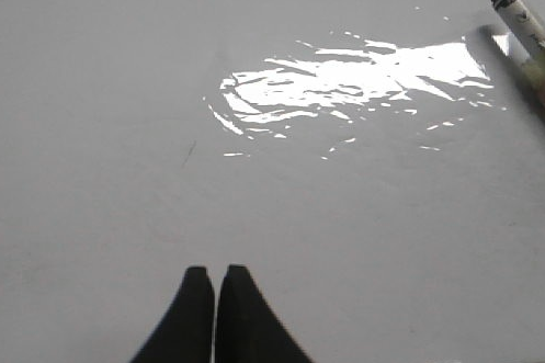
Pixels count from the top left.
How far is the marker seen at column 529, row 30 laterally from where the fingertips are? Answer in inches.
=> Approximately 6.7 inches to the right.
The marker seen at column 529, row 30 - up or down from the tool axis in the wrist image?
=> That's a move up.
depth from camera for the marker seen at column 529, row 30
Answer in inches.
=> 11.5 inches from the camera.
